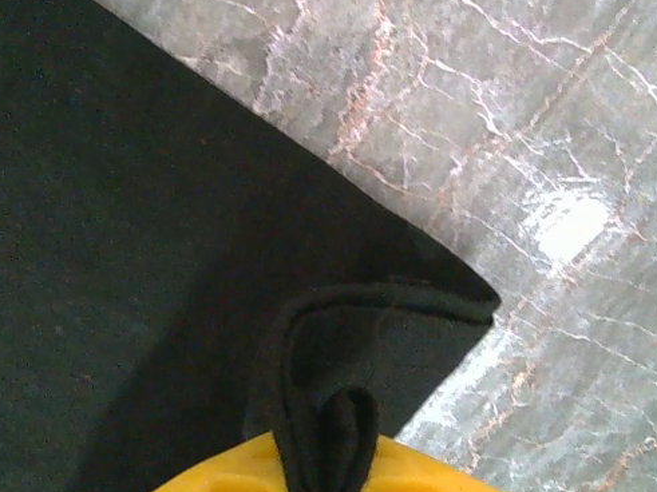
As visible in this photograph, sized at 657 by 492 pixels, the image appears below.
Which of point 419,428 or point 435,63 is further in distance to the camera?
point 419,428

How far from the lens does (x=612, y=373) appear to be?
0.15 meters

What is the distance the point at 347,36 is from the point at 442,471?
9.6 cm

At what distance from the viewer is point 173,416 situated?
0.15 metres

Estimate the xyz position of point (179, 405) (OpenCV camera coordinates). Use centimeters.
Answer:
(-4.3, 4.6, 14.9)

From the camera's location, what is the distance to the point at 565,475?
0.538 ft

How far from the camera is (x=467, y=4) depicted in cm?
12.2

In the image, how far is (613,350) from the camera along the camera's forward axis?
0.496ft

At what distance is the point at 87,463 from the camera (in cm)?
15.3

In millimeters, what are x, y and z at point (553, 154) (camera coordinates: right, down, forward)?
(57, -23, 133)

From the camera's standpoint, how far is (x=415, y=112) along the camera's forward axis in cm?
12.9

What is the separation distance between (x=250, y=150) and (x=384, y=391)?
75 mm

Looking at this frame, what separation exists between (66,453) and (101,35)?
0.12 m

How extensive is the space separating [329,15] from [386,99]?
2.3cm

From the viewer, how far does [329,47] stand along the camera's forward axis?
124 mm

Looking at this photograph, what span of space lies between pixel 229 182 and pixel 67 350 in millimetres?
67

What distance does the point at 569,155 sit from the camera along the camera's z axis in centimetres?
13.4

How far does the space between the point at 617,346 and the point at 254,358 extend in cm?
10.5

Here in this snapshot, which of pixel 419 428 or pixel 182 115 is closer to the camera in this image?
pixel 182 115

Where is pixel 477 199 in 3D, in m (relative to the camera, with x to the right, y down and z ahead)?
(0.039, -0.012, 0.136)

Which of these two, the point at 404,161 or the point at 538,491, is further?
the point at 538,491
